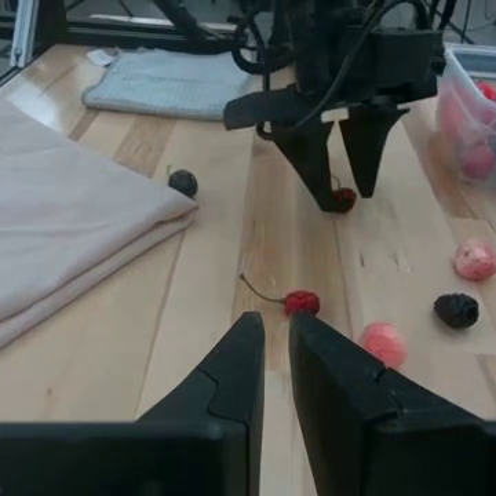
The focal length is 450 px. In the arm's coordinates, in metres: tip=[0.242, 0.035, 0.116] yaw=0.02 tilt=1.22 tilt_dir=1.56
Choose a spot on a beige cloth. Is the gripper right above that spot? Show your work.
Beige cloth: at (15, 218)
Where the gripper would land: below the image
Offset right in the image ≈ -0.167 m
Offset up in the image ≈ 0.204 m
Image right, in the arm's axes = (cos(yaw), sin(yaw)) = (cos(0.02), sin(0.02)) = (1.000, 0.020)
Image up, in the arm's axes = (-sin(yaw), cos(yaw)) = (-0.020, 1.000)
Move = offset right × image right + offset up × image up = -0.167 × (1.000, 0.020) + 0.204 × (-0.020, 1.000) = (-0.171, 0.201) m
Target = tip + move = (0.242, 0.035) + (-0.171, 0.201) = (0.071, 0.236) m
Distance to move = √((-0.171)² + 0.201²) = 0.264 m
Lined up (within 0.02 m)? 0.264 ≥ 0.02, so no
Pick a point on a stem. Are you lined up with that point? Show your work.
Stem: at (241, 277)
Where the gripper would land: below the image
Offset right in the image ≈ 0.007 m
Offset up in the image ≈ 0.156 m
Image right, in the arm's axes = (cos(yaw), sin(yaw)) = (cos(0.02), sin(0.02)) = (1.000, 0.020)
Image up, in the arm's axes = (-sin(yaw), cos(yaw)) = (-0.020, 1.000)
Move = offset right × image right + offset up × image up = 0.007 × (1.000, 0.020) + 0.156 × (-0.020, 1.000) = (0.004, 0.156) m
Target = tip + move = (0.242, 0.035) + (0.004, 0.156) = (0.246, 0.191) m
Distance to move = √(0.004² + 0.156²) = 0.156 m
Lined up (within 0.02 m)? 0.156 ≥ 0.02, so no
